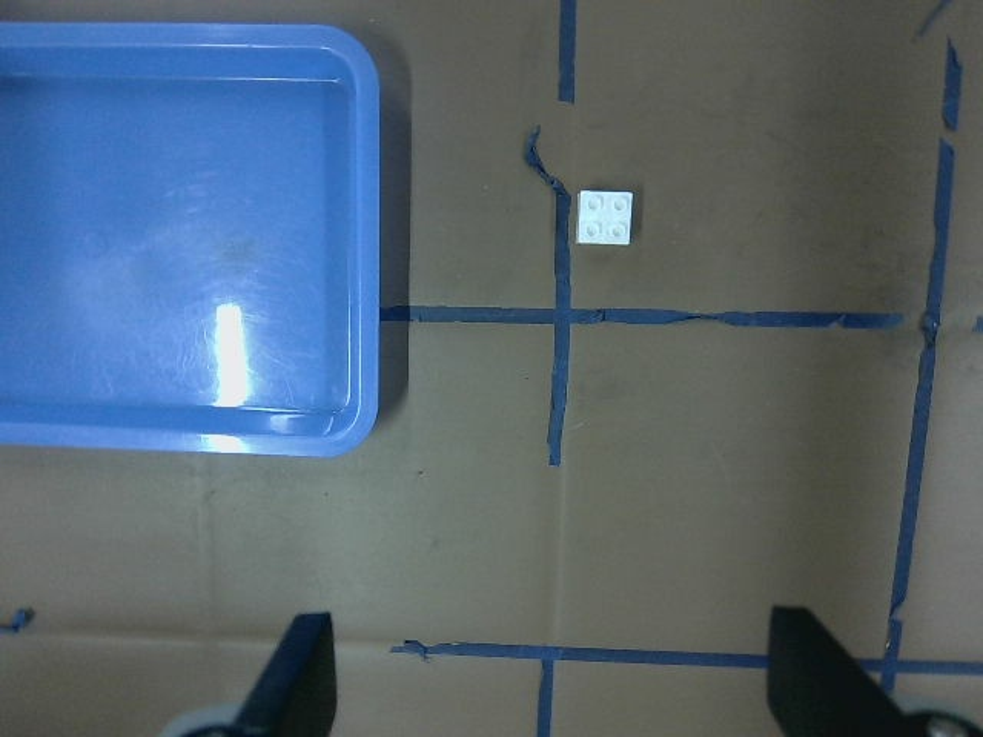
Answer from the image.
I need to center on the tray seen at column 370, row 231. Shift left or right?
=> Hmm, left.
What is the projected distance from the fingertips to the tray seen at column 370, row 231 along the approach direction, in cm?
=> It's 28.7 centimetres.
What vertical jog, in the gripper's own frame, puts the fingertips in line with the tray seen at column 370, row 231, in cm?
=> The tray seen at column 370, row 231 is 11.0 centimetres up.
